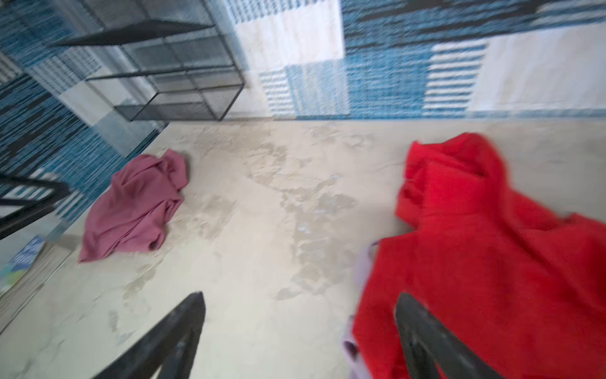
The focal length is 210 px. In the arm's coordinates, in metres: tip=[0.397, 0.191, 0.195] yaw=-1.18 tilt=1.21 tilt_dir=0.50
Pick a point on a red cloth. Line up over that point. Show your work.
Red cloth: pixel (502, 267)
Spot straight below the gripper: (345, 355)
Gap right in the image ~ 0.128 m
Gap up in the image ~ 0.035 m
Image right, in the arm's axes = (cos(yaw), sin(yaw)) = (cos(-1.18), sin(-1.18)) = (0.381, -0.925)
Image up, in the arm's axes = (-sin(yaw), cos(yaw)) = (0.925, 0.381)
Move = gap right * image right + gap up * image up = 0.128 * (0.381, -0.925) + 0.035 * (0.925, 0.381) = (0.081, -0.105) m
Target = tip + move = (0.397, 0.191) + (0.081, -0.105) = (0.478, 0.086) m
Length of the move = sqrt(0.081**2 + (-0.105)**2) = 0.133 m
Lined up before the move (within 0.02 m)? 0.133 >= 0.02, so no
